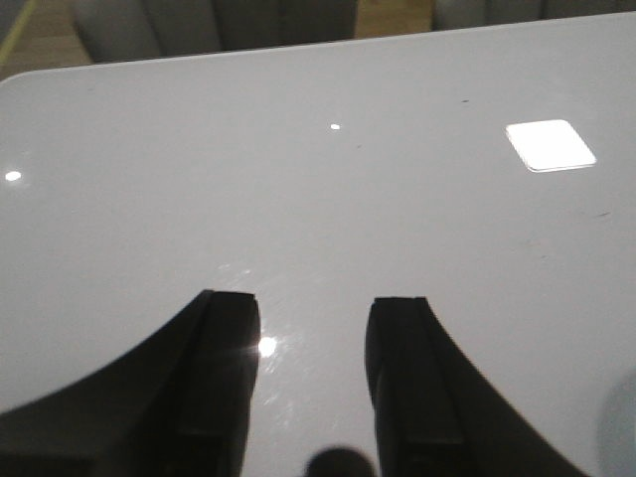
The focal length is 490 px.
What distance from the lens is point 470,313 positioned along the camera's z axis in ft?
1.38

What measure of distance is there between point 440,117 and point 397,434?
574 mm

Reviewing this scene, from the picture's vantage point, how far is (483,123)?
59.9cm

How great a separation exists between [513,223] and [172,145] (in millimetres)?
396

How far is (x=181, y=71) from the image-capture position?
27.94 inches

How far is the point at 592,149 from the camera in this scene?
0.56m

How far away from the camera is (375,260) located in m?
0.46

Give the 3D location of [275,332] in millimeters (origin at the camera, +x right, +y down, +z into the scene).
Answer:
(-36, 98, 414)

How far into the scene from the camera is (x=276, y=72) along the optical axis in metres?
0.70

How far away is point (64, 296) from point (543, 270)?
17.20 inches

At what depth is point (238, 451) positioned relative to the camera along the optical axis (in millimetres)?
85

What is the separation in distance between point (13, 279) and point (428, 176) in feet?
1.41

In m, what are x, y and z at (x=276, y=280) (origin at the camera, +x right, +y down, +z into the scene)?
(-0.039, 0.060, 0.450)

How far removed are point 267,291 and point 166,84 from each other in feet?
1.27

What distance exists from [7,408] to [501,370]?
382mm

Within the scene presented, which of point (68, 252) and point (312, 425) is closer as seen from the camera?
point (312, 425)

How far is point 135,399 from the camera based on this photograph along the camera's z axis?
0.07 meters

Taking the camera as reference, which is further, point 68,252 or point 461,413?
point 68,252

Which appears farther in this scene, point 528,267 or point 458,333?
point 528,267

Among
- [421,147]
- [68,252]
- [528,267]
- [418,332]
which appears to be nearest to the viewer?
[418,332]

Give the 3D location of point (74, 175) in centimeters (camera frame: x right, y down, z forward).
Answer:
(-28.0, -4.7, 56.2)

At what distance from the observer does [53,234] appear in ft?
1.64

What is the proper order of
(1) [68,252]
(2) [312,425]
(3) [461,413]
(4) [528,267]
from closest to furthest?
(3) [461,413] → (2) [312,425] → (4) [528,267] → (1) [68,252]
